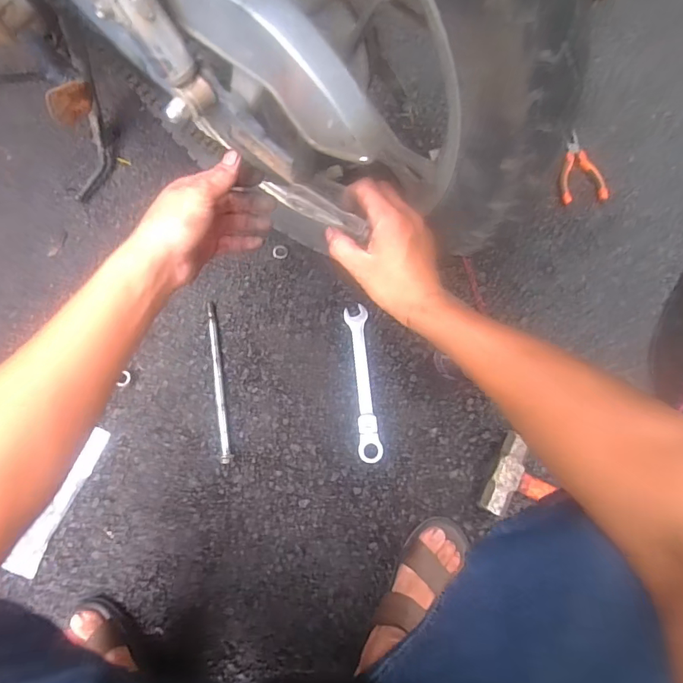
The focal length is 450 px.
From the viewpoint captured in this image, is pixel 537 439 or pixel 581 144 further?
pixel 581 144

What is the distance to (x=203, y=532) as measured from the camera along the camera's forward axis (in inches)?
25.92

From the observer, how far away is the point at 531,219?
0.741m

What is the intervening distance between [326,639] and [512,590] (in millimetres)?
429

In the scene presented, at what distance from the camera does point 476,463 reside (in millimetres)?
674

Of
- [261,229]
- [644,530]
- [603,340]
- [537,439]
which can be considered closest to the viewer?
[644,530]

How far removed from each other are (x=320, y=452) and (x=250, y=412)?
0.125 meters

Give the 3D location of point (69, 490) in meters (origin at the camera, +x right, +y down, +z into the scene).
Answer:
(-0.405, 0.222, 0.669)

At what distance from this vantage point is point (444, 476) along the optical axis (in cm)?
66.9

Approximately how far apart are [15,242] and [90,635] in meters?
0.622

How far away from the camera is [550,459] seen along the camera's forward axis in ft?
0.932

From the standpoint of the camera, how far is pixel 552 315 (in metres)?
0.717

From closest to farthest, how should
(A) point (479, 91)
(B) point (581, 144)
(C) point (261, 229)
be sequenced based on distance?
(A) point (479, 91) < (C) point (261, 229) < (B) point (581, 144)

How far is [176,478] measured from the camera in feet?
2.219

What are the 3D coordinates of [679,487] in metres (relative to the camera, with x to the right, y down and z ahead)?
(0.166, 0.072, 0.218)

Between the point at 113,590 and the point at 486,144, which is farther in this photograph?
the point at 113,590

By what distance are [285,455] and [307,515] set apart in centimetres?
9.3

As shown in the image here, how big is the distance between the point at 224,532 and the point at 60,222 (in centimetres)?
58.9

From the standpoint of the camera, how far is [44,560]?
653mm

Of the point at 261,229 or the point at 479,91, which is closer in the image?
the point at 479,91

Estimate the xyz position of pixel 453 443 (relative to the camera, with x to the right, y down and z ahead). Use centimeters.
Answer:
(17.0, 15.6, 67.9)

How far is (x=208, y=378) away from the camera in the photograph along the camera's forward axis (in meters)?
0.710

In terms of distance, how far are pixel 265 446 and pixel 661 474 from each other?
547 mm
